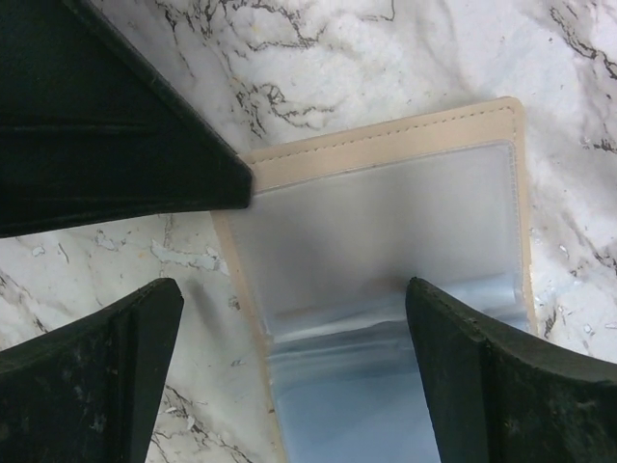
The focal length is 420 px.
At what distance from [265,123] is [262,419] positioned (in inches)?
4.61

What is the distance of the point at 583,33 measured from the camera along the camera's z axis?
0.135 metres

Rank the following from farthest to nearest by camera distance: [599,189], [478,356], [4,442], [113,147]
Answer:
[599,189], [113,147], [478,356], [4,442]

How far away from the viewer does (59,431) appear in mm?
77

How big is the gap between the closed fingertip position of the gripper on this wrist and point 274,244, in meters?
0.017

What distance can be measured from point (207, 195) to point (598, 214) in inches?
5.16

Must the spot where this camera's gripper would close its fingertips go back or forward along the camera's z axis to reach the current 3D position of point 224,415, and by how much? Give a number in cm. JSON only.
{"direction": "forward", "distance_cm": 2.3}

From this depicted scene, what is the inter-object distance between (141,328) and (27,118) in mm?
59

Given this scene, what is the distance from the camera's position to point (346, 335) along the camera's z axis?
0.158 m

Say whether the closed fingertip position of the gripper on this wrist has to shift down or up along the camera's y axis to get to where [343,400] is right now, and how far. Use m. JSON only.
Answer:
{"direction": "down", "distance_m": 0.046}

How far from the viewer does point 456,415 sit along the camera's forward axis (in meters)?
0.100

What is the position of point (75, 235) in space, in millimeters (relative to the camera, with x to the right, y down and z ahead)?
(-94, 2, 167)

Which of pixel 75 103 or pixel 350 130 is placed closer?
pixel 75 103

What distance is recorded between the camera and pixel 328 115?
0.487 feet

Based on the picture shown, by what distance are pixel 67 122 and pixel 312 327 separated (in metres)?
0.105

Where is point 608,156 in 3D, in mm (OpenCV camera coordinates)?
(101, -25, 140)

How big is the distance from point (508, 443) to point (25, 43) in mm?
128

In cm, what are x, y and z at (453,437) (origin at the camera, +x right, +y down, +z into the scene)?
(3.5, 5.0, 10.1)

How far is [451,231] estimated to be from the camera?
147 mm

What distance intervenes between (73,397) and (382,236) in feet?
0.341

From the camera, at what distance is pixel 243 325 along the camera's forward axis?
0.540 feet

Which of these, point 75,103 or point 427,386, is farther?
point 427,386

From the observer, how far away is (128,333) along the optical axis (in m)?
0.107

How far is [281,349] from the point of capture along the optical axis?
6.41 inches

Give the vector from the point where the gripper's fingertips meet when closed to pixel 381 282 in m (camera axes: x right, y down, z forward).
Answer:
(0.033, -0.001, 0.004)

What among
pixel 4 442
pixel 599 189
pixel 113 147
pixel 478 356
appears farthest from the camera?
pixel 599 189

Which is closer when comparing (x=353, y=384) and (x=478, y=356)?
(x=478, y=356)
